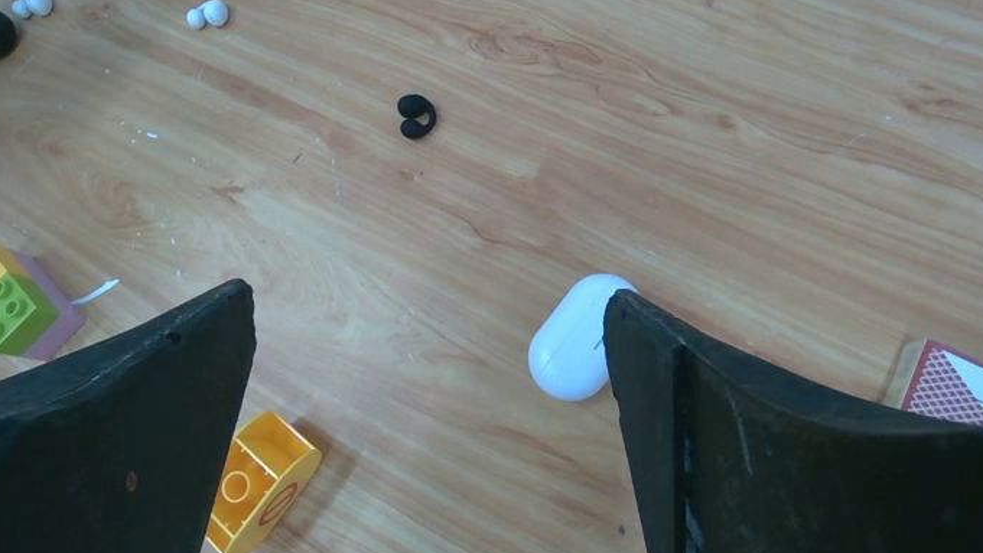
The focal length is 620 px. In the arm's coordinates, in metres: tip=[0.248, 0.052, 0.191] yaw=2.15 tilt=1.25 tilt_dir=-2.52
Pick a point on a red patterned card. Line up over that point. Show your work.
Red patterned card: pixel (975, 386)
Where the gripper would land: (489, 386)
Gap right in the image: about 0.212 m
Gap up in the image: about -0.006 m
Image right, in the arm's axes = (cos(yaw), sin(yaw)) = (cos(2.15), sin(2.15)) = (-0.547, 0.837)
Image up, in the arm's axes = (-sin(yaw), cos(yaw)) = (-0.837, -0.547)
Move = gap right * image right + gap up * image up = 0.212 * (-0.547, 0.837) + (-0.006) * (-0.837, -0.547) = (-0.111, 0.181) m
New position = tip + move = (0.248, 0.052) + (-0.111, 0.181) = (0.137, 0.233) m
Distance to move = sqrt((-0.111)^2 + 0.181^2) = 0.212 m
Lined up before the move (within 0.02 m)? 0.212 >= 0.02, so no
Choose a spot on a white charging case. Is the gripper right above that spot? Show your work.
White charging case: pixel (576, 340)
Where the gripper would land: (489, 386)
Gap right in the image: about 0.044 m
Gap up in the image: about 0.018 m
Image right, in the arm's axes = (cos(yaw), sin(yaw)) = (cos(2.15), sin(2.15)) = (-0.547, 0.837)
Image up, in the arm's axes = (-sin(yaw), cos(yaw)) = (-0.837, -0.547)
Move = gap right * image right + gap up * image up = 0.044 * (-0.547, 0.837) + 0.018 * (-0.837, -0.547) = (-0.039, 0.027) m
New position = tip + move = (0.248, 0.052) + (-0.039, 0.027) = (0.209, 0.079) m
Distance to move = sqrt((-0.039)^2 + 0.027^2) = 0.047 m
Lined up (within 0.02 m)? 0.047 >= 0.02, so no
